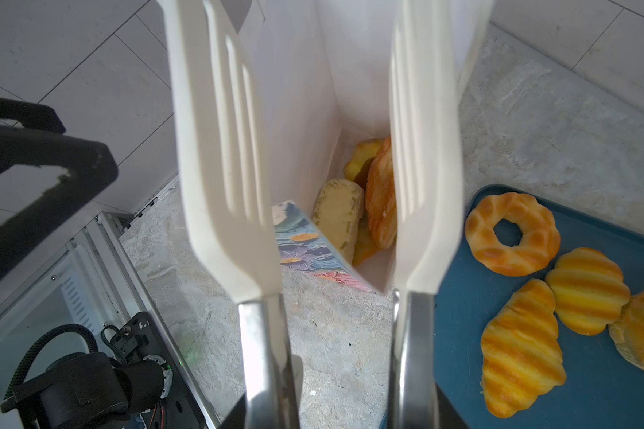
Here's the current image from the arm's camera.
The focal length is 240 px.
Where along the depth axis is the yellow pastry at <523, 369>, counting from the camera? 261 millimetres
What's the sideways correction so the jaws line up with the round bun at <516, 261>? Right 224 millimetres
How far forward must the end effector still travel before its fingertips draw even with the tray at <611, 394>? 105 millimetres
